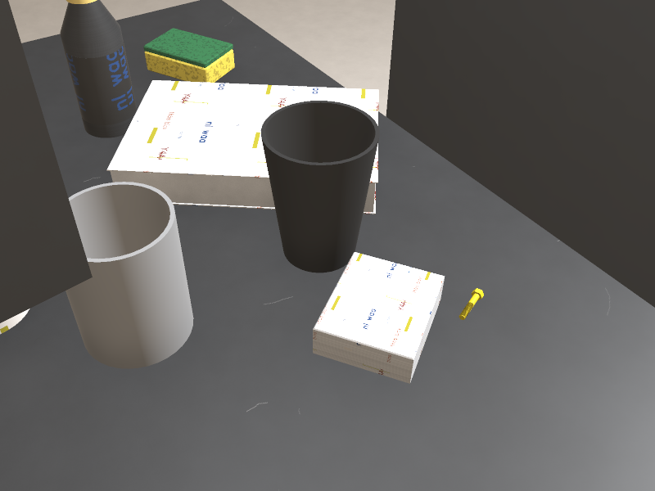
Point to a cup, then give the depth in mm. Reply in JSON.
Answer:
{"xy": [319, 190], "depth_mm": 477}

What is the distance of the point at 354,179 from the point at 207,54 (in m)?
0.35

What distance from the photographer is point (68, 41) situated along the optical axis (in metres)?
0.62

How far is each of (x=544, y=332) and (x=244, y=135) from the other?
31.5 centimetres

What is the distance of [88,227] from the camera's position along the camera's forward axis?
1.540ft

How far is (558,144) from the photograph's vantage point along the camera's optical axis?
0.98m

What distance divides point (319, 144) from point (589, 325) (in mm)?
247

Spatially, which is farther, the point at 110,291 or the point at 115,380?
the point at 115,380

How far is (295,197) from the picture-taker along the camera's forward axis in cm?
48.8

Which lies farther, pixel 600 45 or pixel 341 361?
pixel 600 45

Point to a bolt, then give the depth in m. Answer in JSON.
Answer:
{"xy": [475, 297], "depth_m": 0.518}

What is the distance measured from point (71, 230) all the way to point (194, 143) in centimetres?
29.2

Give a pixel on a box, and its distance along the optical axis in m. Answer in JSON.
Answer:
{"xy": [378, 317], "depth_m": 0.474}

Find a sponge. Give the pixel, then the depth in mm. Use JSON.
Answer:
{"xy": [189, 56], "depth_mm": 751}

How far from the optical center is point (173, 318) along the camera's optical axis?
465 mm

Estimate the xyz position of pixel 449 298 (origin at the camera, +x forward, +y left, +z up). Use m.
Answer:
(0.526, -0.094, -0.041)

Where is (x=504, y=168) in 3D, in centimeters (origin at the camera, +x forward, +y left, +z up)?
(109.6, -28.5, 12.4)

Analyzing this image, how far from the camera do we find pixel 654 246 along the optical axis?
913mm

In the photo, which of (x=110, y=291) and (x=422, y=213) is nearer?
(x=110, y=291)

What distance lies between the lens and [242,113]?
657mm

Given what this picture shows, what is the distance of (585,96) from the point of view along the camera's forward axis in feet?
3.00
